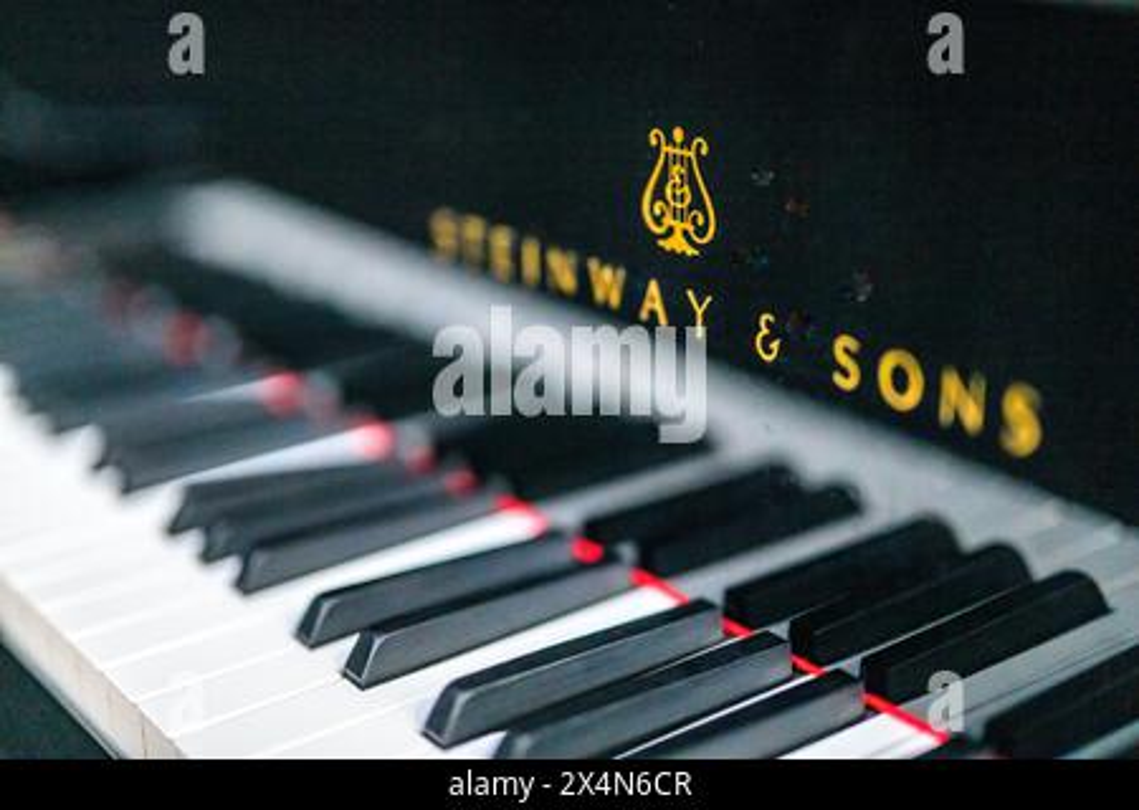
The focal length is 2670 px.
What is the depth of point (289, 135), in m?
0.936
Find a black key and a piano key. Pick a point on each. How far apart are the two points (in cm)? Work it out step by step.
Black key: pixel (568, 672), depth ~ 73.8 cm
Piano key: pixel (388, 699), depth ~ 74.4 cm
Offset across the image ~ 5.1 cm
Depth offset = 74.4 - 73.8 = 0.6 cm
Total distance = sqrt(offset across the image**2 + depth offset**2) = sqrt(5.1**2 + 0.6**2) = 5.1 cm
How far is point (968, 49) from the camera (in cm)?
67.7
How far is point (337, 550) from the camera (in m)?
0.826
